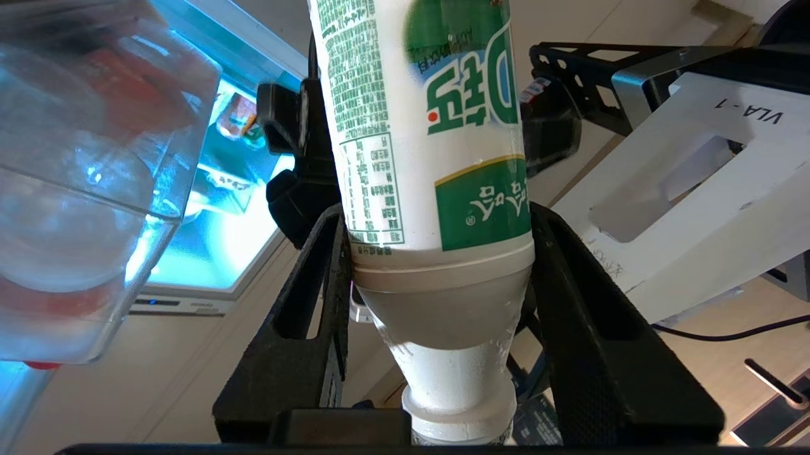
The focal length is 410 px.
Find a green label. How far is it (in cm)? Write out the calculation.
Position in the image: (482, 200)
Endpoints: (477, 166), (490, 242)
Size in the image = sqrt((490 - 477)^2 + (242 - 166)^2) = 77 px
Physical size ≈ 1.7 cm
Depth = focal length * physical size / size in the image = 410 * 1.7 / 77 = 9.1 cm
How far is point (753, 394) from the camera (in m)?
1.077
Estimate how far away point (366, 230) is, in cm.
9.4
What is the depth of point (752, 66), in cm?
39.1
